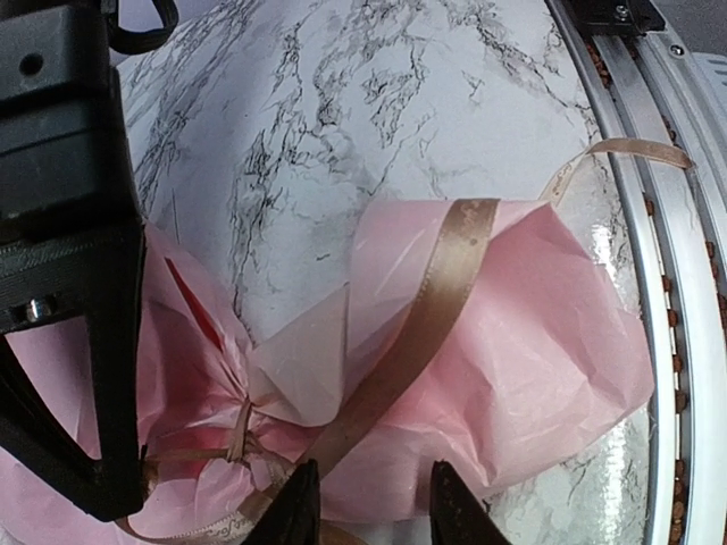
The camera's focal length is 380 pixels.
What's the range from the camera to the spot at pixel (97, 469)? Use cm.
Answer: Maybe 7.5 centimetres.
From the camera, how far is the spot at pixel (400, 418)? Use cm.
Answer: Estimated at 10.5 centimetres.
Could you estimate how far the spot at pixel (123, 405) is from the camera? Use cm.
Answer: Around 7.1 centimetres.
